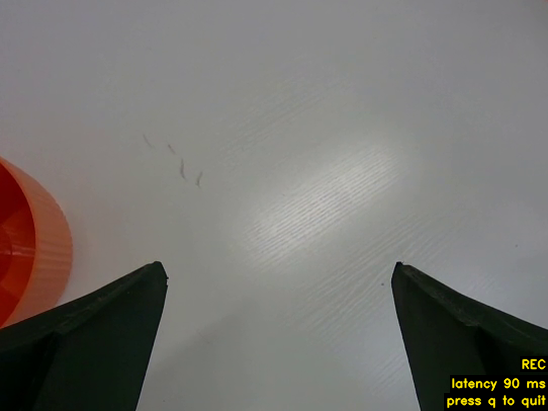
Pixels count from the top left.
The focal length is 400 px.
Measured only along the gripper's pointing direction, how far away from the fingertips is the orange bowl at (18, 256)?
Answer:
3.8 in
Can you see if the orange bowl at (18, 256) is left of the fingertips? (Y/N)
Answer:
Y
